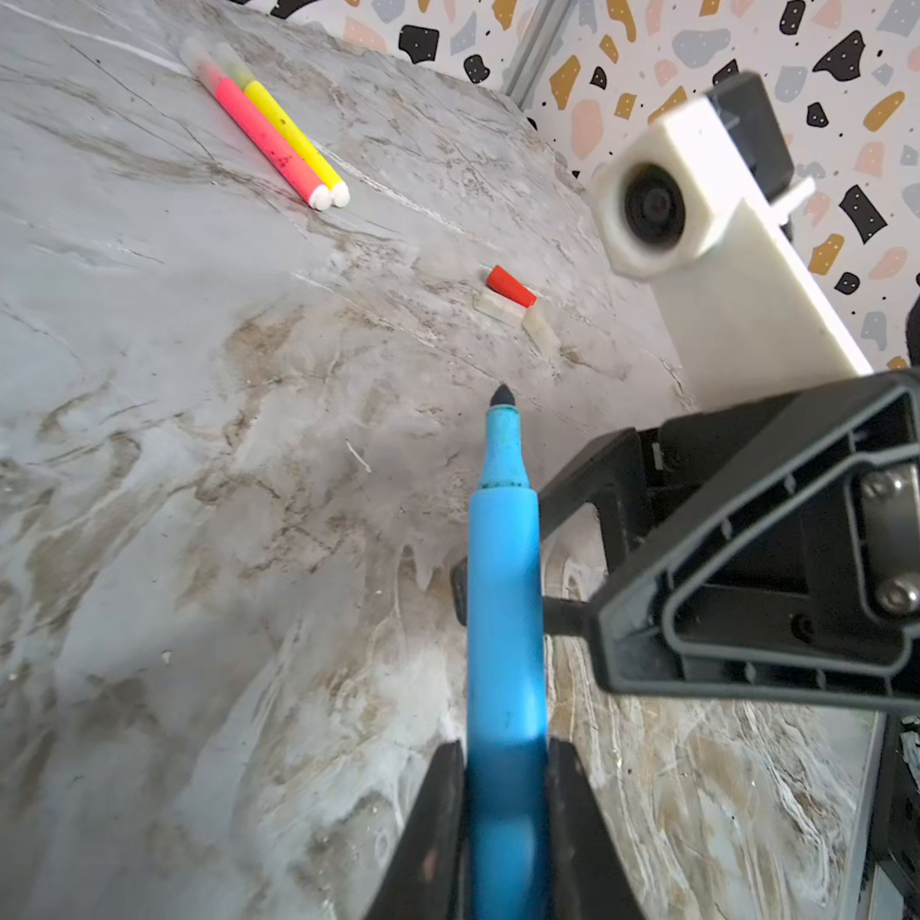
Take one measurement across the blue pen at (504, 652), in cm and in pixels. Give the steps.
True size ≈ 1.4 cm
Opposite edges: (468, 653), (543, 652)
Apparent size = √((543 - 468)² + (653 - 652)²) = 75 px
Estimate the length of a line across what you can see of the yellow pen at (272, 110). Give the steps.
True size ≈ 13.7 cm
Opposite edges: (218, 44), (347, 203)
Apparent size = √((347 - 218)² + (203 - 44)²) = 205 px
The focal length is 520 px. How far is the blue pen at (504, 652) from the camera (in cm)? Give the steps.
Distance = focal length × true size / apparent size = 520 × 1.4 / 75 = 9.7 cm
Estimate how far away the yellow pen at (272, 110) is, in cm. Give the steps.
Distance = focal length × true size / apparent size = 520 × 13.7 / 205 = 34.8 cm
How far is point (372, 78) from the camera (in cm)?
48.2
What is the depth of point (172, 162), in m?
0.29
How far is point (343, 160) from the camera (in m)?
0.38
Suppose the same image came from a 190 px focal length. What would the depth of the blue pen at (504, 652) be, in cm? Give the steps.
Distance = focal length × true size / apparent size = 190 × 1.4 / 75 = 3.5 cm
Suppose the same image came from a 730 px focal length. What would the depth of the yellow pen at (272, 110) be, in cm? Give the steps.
Distance = focal length × true size / apparent size = 730 × 13.7 / 205 = 48.8 cm
